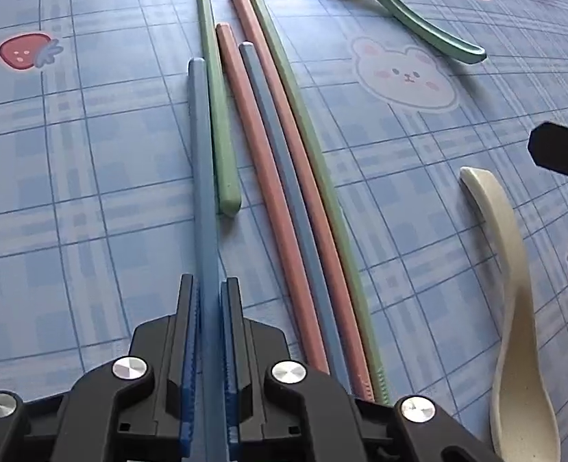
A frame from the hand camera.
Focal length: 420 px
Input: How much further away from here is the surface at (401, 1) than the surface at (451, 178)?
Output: Roughly 44 millimetres
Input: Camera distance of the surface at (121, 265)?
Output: Roughly 127 millimetres
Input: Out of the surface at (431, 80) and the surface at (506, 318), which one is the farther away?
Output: The surface at (431, 80)
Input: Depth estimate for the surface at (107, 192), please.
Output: Roughly 135 millimetres
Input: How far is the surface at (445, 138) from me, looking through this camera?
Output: Roughly 197 millimetres
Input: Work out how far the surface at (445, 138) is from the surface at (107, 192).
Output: Roughly 158 millimetres
